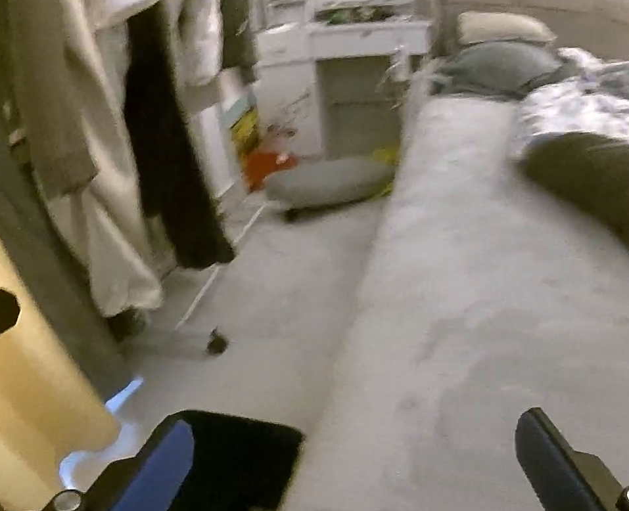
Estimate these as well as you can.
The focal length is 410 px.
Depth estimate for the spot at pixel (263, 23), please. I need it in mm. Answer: It's about 1664 mm away.
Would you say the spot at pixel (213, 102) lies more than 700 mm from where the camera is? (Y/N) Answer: Y
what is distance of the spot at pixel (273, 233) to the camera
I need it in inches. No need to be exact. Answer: About 55 in from the camera.
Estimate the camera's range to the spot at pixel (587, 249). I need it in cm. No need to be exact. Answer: 37 cm, roughly.
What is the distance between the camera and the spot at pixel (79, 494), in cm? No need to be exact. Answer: Roughly 6 cm.
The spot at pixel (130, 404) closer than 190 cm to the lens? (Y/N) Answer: Y
